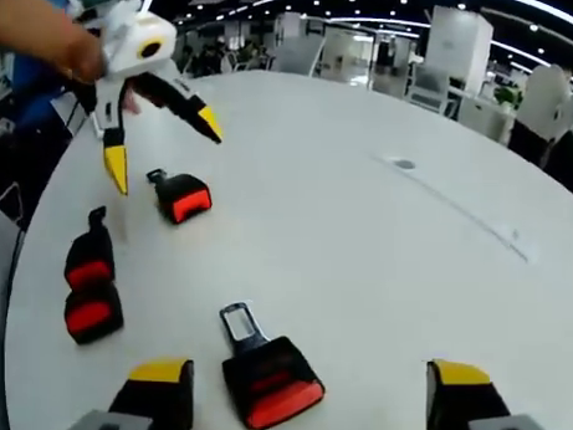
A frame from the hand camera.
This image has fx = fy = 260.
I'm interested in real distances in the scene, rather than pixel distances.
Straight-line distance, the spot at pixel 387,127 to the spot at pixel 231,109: 39.9 centimetres.
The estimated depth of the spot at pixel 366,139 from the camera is 48.2 centimetres.
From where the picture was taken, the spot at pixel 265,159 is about 39.1 centimetres away.
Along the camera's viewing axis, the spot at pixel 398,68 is 492.6 centimetres out.
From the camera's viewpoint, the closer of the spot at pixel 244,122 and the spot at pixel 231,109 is the spot at pixel 244,122.
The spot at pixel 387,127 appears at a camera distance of 56.9 centimetres.
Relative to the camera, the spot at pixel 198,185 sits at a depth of 27.2 centimetres.
